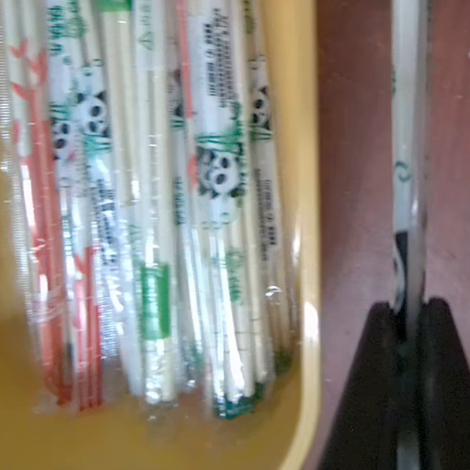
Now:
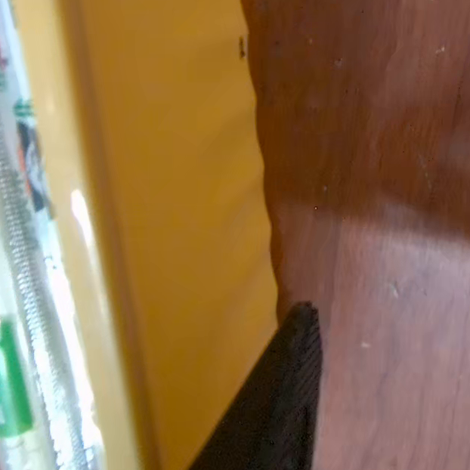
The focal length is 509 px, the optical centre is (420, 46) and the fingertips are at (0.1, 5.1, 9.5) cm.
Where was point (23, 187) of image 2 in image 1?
[185, 185]
